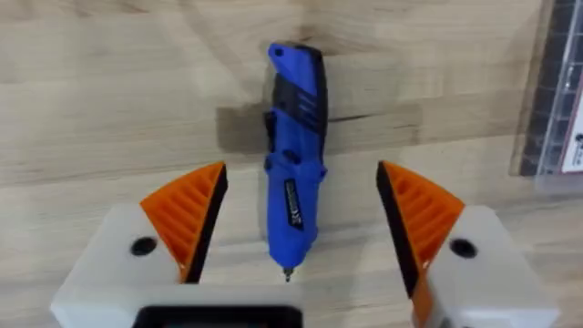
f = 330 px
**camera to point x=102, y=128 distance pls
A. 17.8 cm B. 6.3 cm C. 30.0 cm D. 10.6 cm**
C

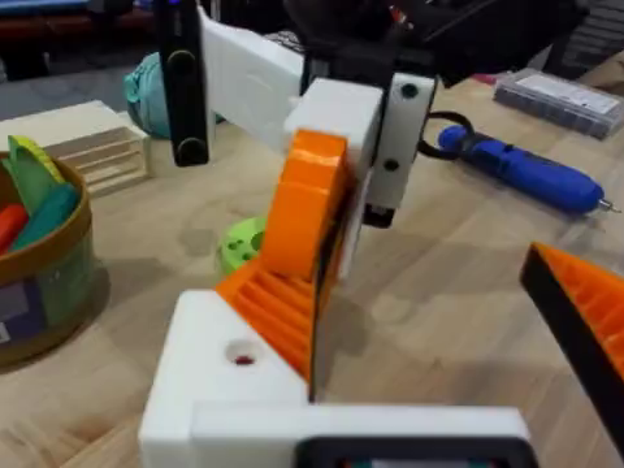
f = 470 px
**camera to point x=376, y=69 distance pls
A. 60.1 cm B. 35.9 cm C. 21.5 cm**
C

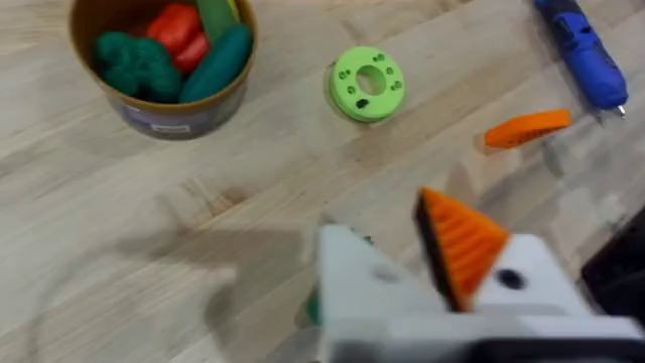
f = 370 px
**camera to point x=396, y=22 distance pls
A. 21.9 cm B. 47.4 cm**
B

